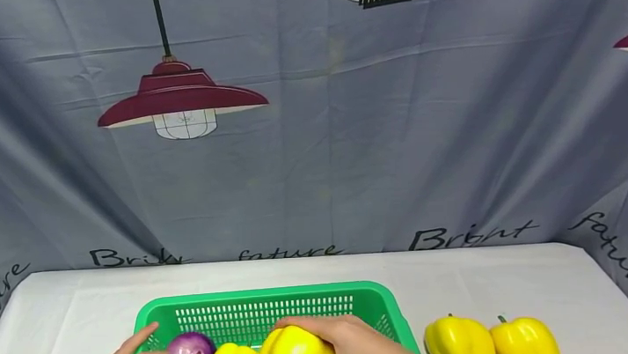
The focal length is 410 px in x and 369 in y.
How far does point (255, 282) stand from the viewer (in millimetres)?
697

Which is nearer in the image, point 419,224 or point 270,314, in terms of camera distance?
point 270,314

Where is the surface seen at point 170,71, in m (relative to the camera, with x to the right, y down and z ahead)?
(-0.160, -0.132, 0.448)

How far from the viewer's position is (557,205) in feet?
2.474

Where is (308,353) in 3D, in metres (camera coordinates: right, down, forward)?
(-0.005, 0.194, 0.408)

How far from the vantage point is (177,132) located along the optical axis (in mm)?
504

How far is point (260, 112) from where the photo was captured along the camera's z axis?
1.707 feet

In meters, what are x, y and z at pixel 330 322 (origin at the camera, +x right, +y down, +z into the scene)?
(0.016, 0.161, 0.415)

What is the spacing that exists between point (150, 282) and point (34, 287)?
20.9cm

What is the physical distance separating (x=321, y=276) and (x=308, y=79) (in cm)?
38.3

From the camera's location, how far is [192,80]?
46.1 centimetres

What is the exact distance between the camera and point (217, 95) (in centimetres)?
48.5

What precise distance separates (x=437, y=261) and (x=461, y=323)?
0.175 m

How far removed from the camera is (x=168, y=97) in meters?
0.469

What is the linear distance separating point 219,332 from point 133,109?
0.342m

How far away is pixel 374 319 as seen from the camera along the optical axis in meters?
0.589

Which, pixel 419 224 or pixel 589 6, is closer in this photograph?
pixel 589 6

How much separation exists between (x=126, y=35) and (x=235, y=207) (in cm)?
31.5

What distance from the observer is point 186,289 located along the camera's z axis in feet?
2.211

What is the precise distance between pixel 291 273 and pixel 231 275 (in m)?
0.106
